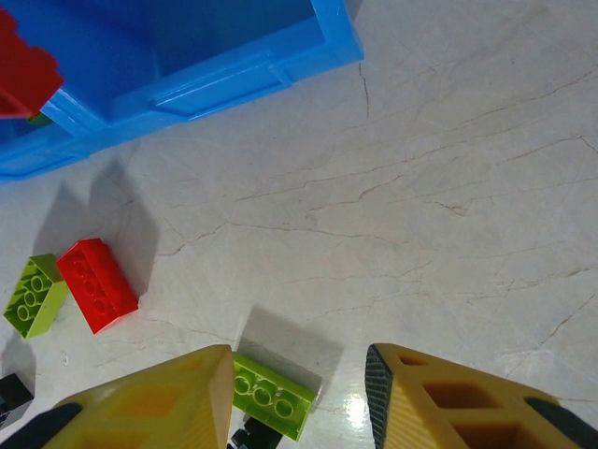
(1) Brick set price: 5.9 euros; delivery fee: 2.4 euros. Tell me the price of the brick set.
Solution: The brick set costs 5.9 euros.
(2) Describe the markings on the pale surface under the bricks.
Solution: It has thin, irregular brownish veins like those in marble.
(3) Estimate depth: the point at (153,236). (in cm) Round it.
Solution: 27
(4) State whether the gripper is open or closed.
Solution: It is open.
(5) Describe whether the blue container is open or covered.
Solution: The blue container is open, with no lid over the part in view.
